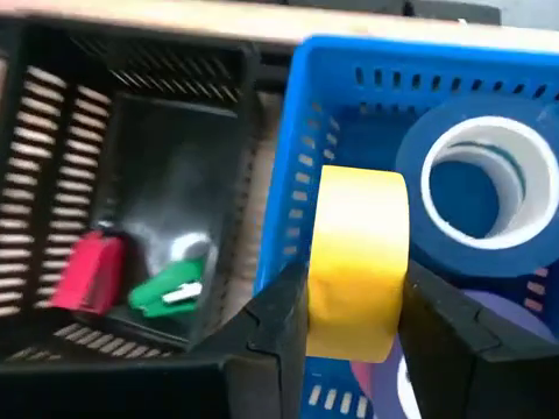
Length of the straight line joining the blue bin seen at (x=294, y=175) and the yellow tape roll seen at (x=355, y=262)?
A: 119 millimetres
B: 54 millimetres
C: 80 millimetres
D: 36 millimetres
B: 54 millimetres
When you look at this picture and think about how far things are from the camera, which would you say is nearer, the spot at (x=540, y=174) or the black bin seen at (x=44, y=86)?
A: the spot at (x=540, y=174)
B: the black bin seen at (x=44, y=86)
A: the spot at (x=540, y=174)
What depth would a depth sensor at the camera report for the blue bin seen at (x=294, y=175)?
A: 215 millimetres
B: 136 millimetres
B: 136 millimetres
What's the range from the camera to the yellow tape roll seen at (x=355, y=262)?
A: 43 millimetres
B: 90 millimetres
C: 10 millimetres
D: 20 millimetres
B: 90 millimetres
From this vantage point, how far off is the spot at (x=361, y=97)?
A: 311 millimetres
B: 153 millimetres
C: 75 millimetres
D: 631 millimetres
B: 153 millimetres
